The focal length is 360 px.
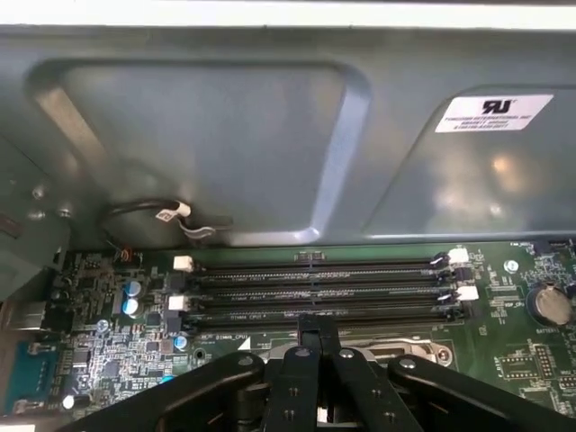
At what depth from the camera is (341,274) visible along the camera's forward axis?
0.651 ft

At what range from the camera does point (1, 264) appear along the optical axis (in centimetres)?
12.7

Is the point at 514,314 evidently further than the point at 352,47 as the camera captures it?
Yes

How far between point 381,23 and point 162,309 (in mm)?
169

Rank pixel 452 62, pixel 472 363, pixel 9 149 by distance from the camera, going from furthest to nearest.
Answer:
pixel 472 363
pixel 9 149
pixel 452 62

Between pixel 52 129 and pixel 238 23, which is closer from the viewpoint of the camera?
pixel 238 23

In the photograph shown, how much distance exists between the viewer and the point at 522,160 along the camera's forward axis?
135 millimetres

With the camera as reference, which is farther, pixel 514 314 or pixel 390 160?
pixel 514 314

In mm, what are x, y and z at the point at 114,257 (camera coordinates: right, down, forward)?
(-92, 20, 186)

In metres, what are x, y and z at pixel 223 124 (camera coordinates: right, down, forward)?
(-0.021, -0.030, 0.113)

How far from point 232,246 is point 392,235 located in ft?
0.299

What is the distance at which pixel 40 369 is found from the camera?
16.8 cm

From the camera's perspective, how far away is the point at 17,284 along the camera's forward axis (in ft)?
0.456

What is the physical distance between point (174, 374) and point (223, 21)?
0.539 feet

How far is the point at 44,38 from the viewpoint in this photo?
0.078 metres

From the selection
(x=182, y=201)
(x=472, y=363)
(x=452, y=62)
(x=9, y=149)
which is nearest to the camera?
(x=452, y=62)

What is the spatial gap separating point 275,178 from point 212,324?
0.087m

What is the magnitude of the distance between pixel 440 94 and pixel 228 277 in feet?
0.457

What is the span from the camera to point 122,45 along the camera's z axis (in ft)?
0.267

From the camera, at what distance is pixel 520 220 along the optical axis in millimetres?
190

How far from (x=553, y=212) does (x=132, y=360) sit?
0.751 feet

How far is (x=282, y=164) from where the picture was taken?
137mm

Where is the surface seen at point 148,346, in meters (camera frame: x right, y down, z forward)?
(-0.071, 0.064, 0.179)
